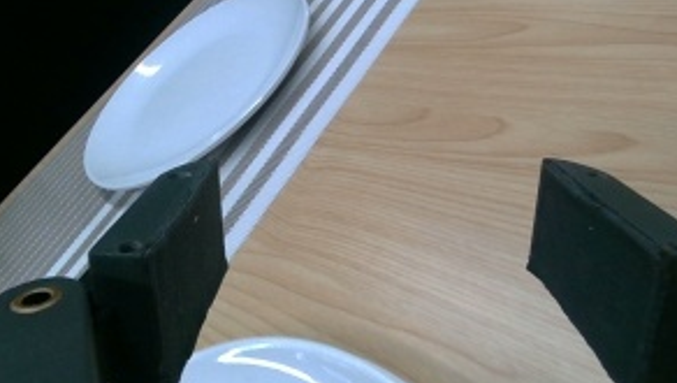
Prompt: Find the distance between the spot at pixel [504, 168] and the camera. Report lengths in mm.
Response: about 205 millimetres

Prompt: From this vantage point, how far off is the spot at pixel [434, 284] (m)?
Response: about 0.190 metres

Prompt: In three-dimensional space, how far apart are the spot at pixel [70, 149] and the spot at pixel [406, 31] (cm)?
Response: about 34.4 centimetres

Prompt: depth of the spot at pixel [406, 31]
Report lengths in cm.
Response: about 29.7 centimetres

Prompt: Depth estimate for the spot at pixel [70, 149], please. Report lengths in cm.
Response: about 46.9 centimetres

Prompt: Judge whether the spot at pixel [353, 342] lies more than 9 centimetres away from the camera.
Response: yes

